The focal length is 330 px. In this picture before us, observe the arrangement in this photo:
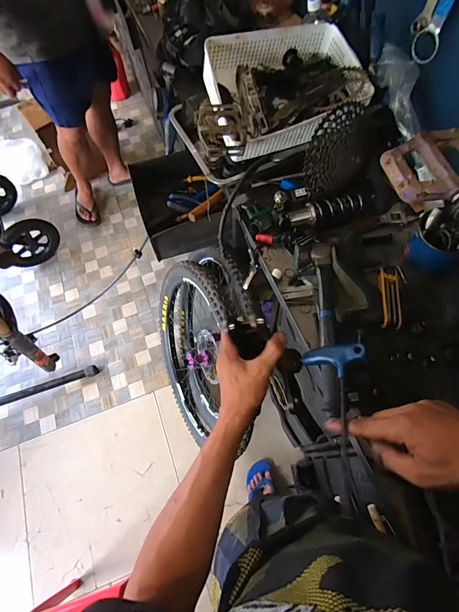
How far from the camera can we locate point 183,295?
149.5 centimetres

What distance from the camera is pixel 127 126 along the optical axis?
2223mm

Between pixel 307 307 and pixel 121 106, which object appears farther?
pixel 121 106

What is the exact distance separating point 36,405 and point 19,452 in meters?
0.19

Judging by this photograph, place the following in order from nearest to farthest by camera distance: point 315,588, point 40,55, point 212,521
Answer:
1. point 315,588
2. point 212,521
3. point 40,55

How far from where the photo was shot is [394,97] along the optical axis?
0.67m

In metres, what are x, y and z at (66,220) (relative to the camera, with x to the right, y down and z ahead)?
(-0.938, -0.490, 1.909)

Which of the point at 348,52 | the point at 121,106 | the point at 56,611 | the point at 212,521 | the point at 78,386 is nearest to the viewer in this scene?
the point at 212,521

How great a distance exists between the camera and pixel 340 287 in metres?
0.66

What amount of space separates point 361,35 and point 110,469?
1.58m

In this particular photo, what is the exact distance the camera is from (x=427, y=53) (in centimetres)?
63.7

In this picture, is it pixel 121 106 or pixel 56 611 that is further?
pixel 121 106

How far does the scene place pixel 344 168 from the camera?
2.298 ft

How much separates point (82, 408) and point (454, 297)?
4.713 feet

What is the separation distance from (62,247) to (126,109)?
1159 millimetres

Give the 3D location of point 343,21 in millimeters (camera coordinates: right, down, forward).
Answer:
(250, -626, 729)

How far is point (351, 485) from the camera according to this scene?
0.73 metres

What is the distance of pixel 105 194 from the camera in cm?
200.2

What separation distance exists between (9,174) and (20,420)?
58.51 inches

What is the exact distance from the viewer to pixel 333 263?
671 mm

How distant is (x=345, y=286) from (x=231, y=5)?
3.161 feet

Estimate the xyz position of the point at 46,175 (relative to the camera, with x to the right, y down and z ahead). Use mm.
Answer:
(-1121, -798, 2030)

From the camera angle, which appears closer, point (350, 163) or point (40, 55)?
point (350, 163)
